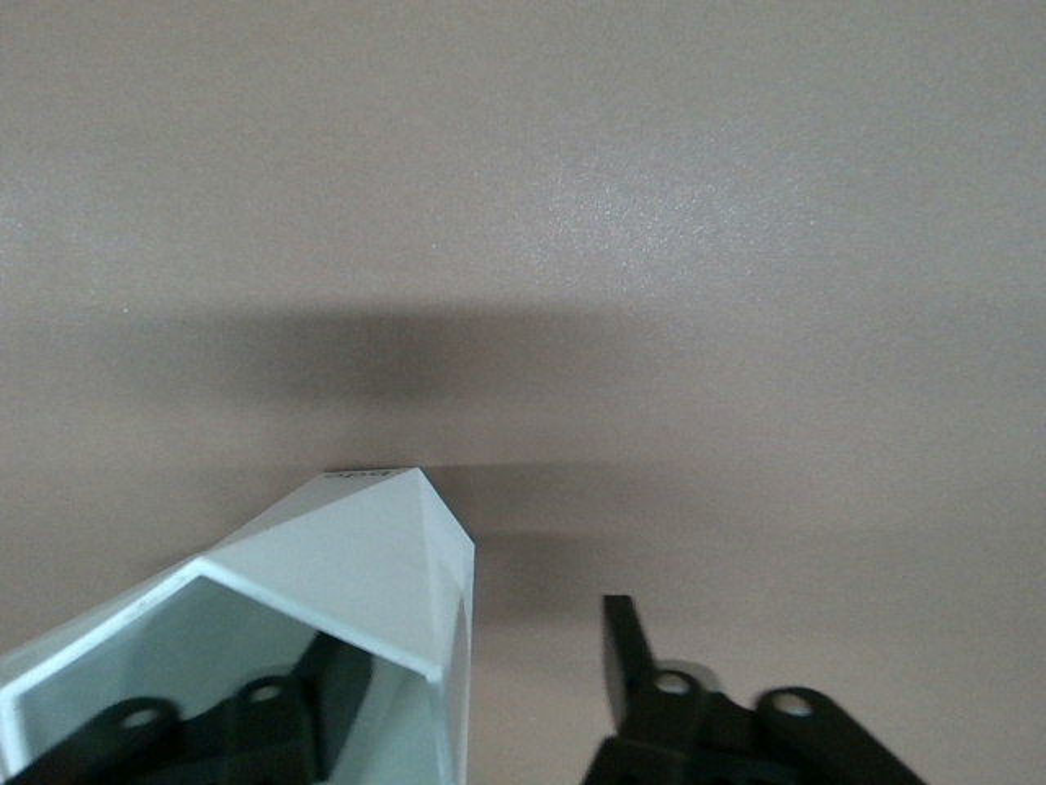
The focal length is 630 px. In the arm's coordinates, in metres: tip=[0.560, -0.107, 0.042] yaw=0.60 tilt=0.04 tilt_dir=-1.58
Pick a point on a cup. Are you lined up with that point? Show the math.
Cup: pixel (353, 556)
Where the gripper would land: (496, 554)
Gap right in the picture ≈ -0.027 m
Gap up in the picture ≈ 0.027 m
Picture right, in the arm's axes = (cos(yaw), sin(yaw)) = (cos(0.60), sin(0.60)) = (0.825, 0.565)
Picture up, in the arm's axes = (-sin(yaw), cos(yaw)) = (-0.565, 0.825)
Move = gap right × picture right + gap up × picture up = -0.027 × (0.825, 0.565) + 0.027 × (-0.565, 0.825) = (-0.038, 0.007) m
New position = tip + move = (0.560, -0.107) + (-0.038, 0.007) = (0.522, -0.100) m
Length of the move = √((-0.038)² + 0.007²) = 0.039 m
Lined up (within 0.02 m)? 0.039 ≥ 0.02, so no
